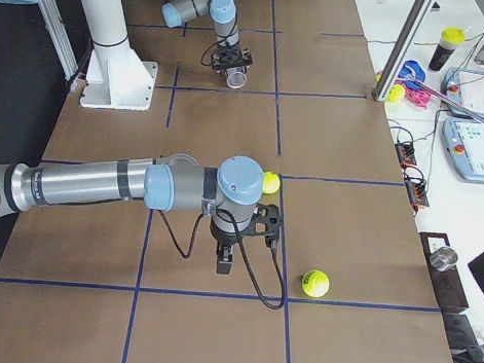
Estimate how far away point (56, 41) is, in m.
1.32
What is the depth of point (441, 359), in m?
0.92
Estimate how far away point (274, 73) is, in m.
1.53
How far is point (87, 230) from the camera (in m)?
1.12
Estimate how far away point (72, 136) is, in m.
1.34
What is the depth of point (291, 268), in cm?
105.4
